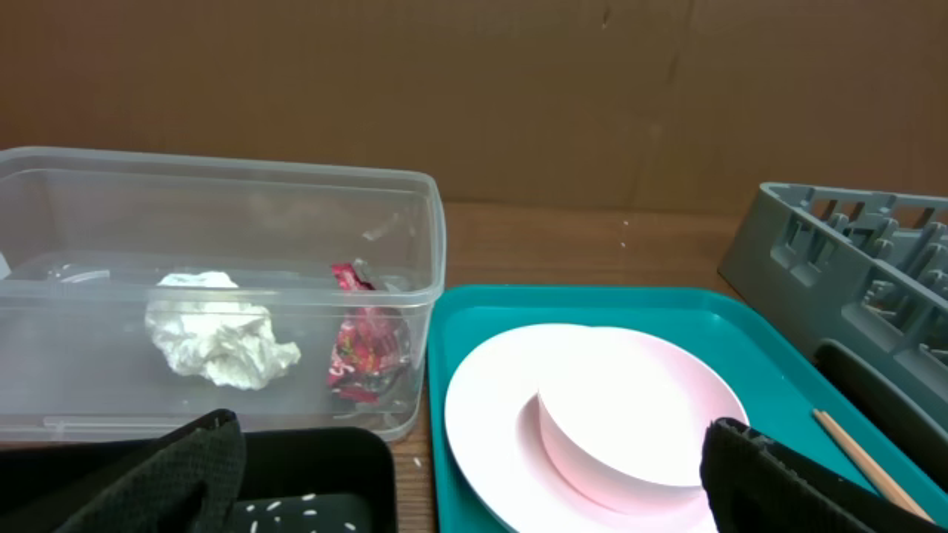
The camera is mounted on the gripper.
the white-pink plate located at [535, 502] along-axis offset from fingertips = 103 millimetres
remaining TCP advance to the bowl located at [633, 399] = 178 millimetres
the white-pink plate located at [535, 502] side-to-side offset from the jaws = Right 32 millimetres
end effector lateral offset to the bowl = Right 105 millimetres
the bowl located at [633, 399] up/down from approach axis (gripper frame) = Down 146 millimetres
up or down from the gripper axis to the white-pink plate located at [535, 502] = Down
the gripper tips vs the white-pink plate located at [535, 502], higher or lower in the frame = Higher
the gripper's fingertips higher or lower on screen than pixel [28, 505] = Higher
